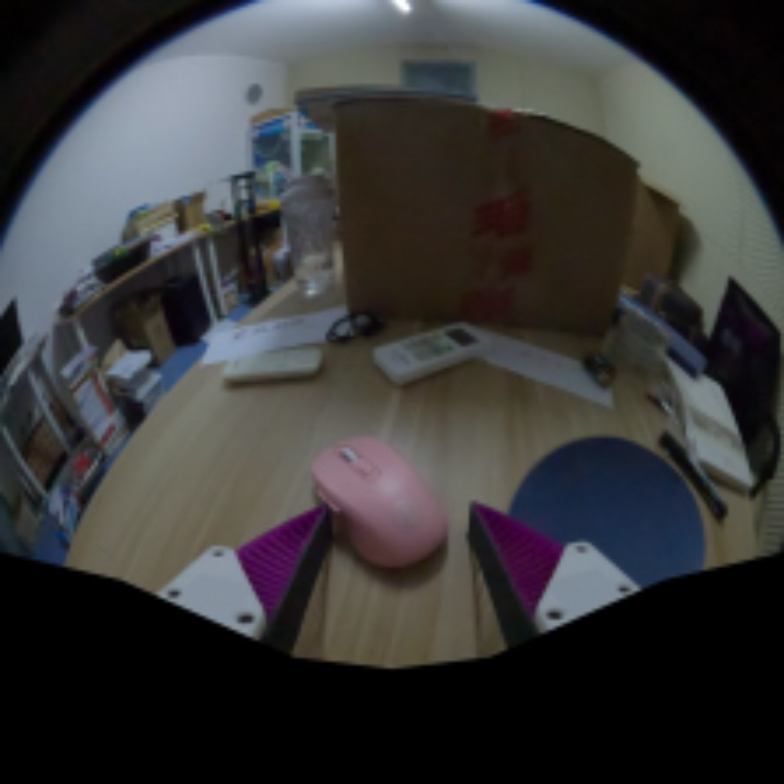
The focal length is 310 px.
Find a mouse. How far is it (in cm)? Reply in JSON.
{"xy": [390, 516], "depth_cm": 16.0}
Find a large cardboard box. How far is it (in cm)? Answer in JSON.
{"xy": [449, 211], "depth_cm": 31.5}
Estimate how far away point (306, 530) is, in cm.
12.4
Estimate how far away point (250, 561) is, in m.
0.092
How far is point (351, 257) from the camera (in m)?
0.368
